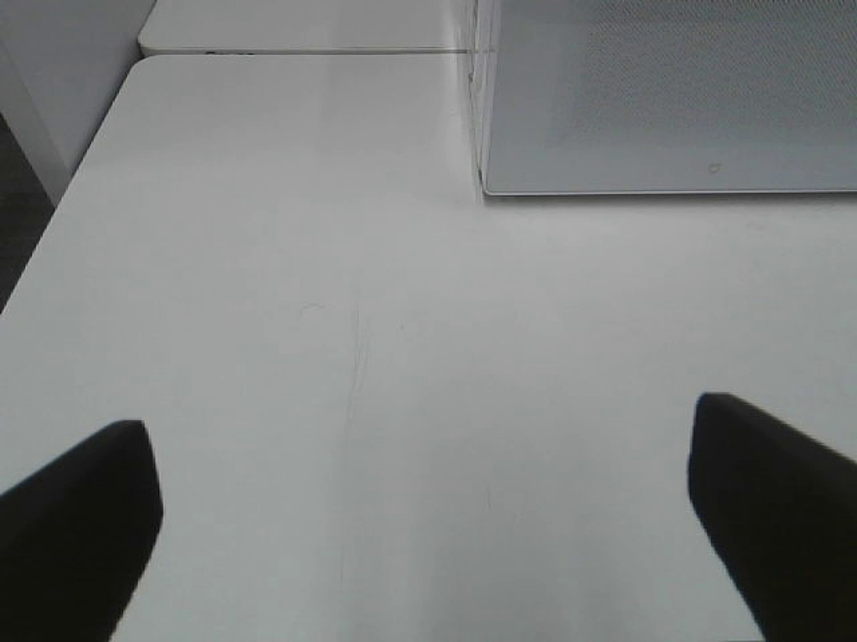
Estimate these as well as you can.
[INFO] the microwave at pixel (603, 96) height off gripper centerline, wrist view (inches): up 1.4
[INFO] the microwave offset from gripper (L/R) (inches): right 5.1
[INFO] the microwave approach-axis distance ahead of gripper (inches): 14.9
